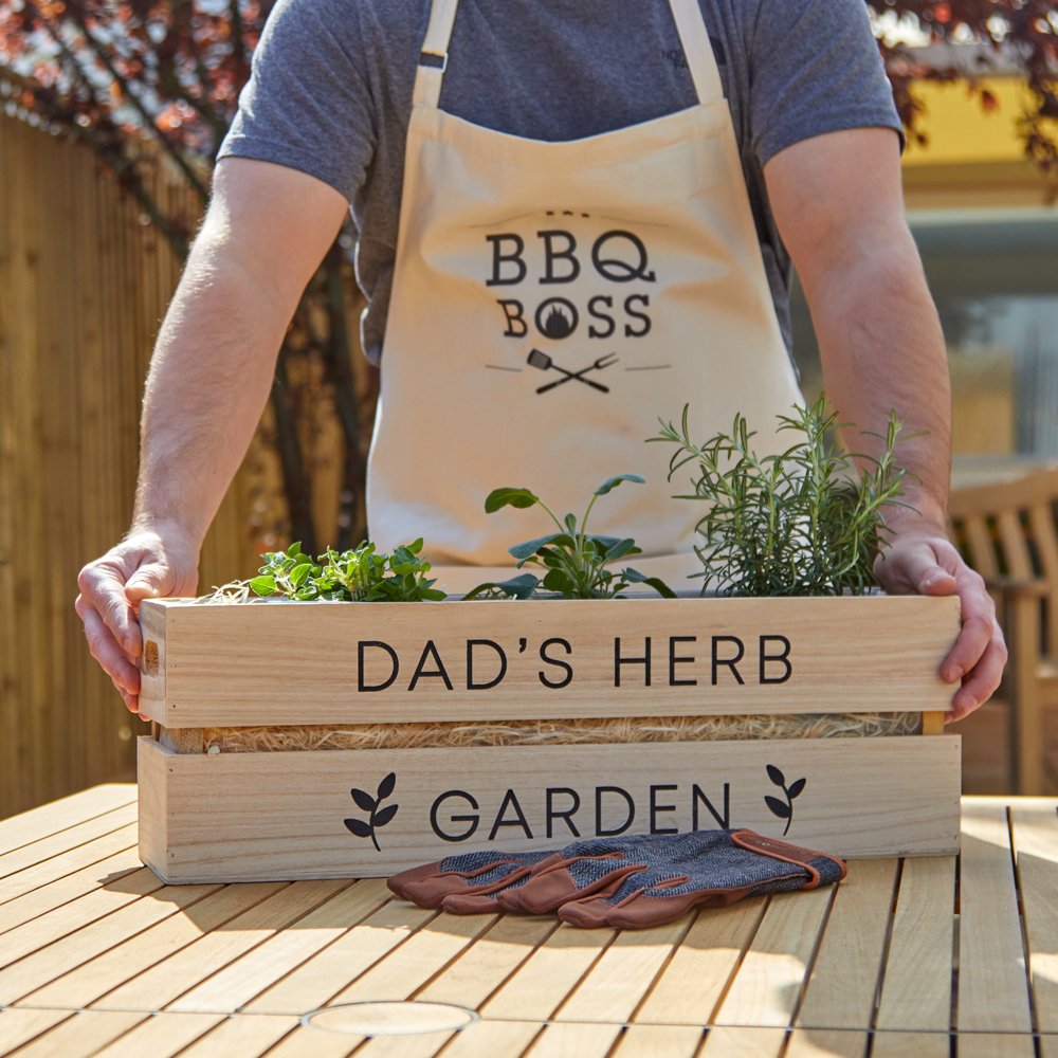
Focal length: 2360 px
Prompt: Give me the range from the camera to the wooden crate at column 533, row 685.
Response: That's 1.52 meters.

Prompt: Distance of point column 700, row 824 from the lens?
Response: Looks like 1.55 meters.

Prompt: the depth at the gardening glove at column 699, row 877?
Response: Estimated at 1.43 meters.

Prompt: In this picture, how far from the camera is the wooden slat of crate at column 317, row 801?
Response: Maybe 1.52 meters.

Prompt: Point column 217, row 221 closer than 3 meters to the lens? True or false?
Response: true

